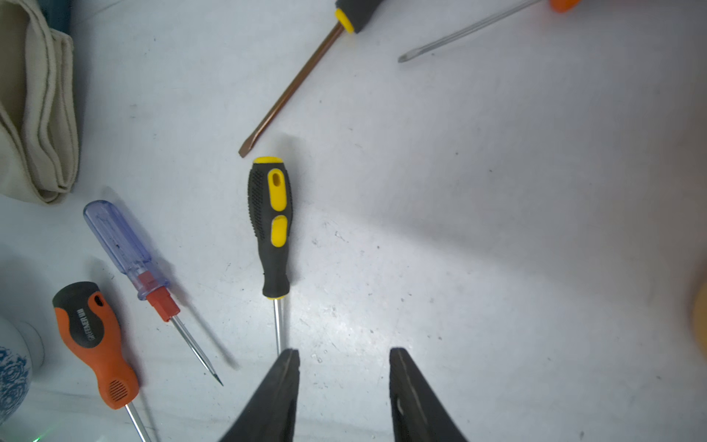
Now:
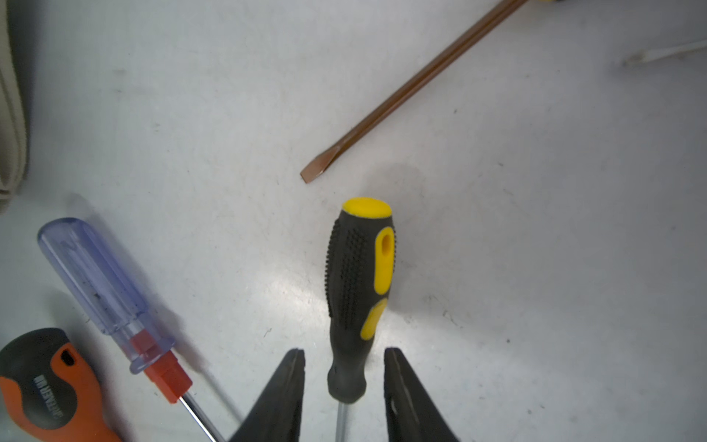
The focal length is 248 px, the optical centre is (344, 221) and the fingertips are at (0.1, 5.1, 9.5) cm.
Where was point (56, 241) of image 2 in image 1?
[94, 215]
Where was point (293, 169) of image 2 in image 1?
[234, 150]
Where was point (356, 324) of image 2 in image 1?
[266, 233]
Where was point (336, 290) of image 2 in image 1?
[253, 213]
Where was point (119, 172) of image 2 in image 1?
[133, 168]
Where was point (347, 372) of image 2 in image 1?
[271, 274]
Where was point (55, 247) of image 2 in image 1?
[94, 218]
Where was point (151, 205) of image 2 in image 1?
[152, 187]
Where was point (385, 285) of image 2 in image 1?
[281, 205]
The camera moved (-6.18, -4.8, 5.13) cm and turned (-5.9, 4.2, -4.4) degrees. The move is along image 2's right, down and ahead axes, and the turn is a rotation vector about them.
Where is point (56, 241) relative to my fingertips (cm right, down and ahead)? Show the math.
In image 1: (94, 215)
Lens distortion: small
Without the rotation = (94, 215) rotated by (5.9, -4.2, 4.4) degrees = (53, 166)
Disparity in y = 166 - 241 = -75 px
Pixels from centre = 166 - 221 = -55 px
Depth = (focal length * move down - pixels from centre * move ahead) / disparity = (248 * (-4.8) - (-55) * 5.13) / (-75) = (-1190.4 - (-282.15)) / (-75) = -908.25 / (-75) = 12.1 cm
Right of the camera: about -14.2 cm
Down from the camera: about 0.9 cm
From the fingertips = (right, down, depth) - fingertips = (-14.2, 0.9, 12.1) - (0.1, 5.1, 9.5) = (-14.3, -4.2, 2.6) cm
Would closing now pinch that exact spot? no
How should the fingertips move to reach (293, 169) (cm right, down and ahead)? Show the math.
In image 1: (234, 150)
Lens distortion: small
Without the rotation = (234, 150) rotated by (5.9, -4.2, 4.4) degrees = (214, 108)
Disparity in x = 214 - 293 = -79 px
Pixels from centre = 214 - 344 = -130 px
Depth = (focal length * move right - pixels from centre * move ahead) / disparity = (248 * (-6.18) - (-130) * 5.13) / (-79) = (-1532.64 - (-666.9)) / (-79) = -865.74 / (-79) = 11.0 cm
Right of the camera: about -2.3 cm
Down from the camera: about -2.1 cm
From the fingertips = (right, down, depth) - fingertips = (-2.3, -2.1, 11.0) - (0.1, 5.1, 9.5) = (-2.4, -7.2, 1.5) cm
Would closing now pinch that exact spot? no
